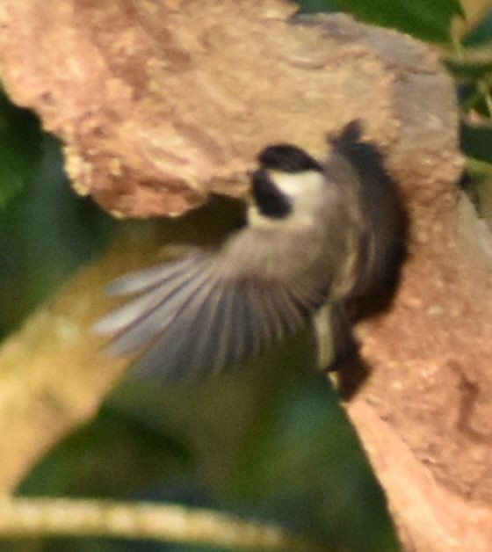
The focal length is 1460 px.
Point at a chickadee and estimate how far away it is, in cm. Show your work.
Pixel: (271, 265)
Edge pixels: (111, 352), (393, 184)
Size in the image = sqrt((393 - 111)^2 + (352 - 184)^2) = 328 px
Physical size: about 9.0 cm
Depth = focal length * physical size / size in the image = 1460 * 9.0 / 328 = 40.1 cm
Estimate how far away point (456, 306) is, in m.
0.408
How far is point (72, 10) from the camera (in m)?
0.390
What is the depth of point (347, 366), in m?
0.420
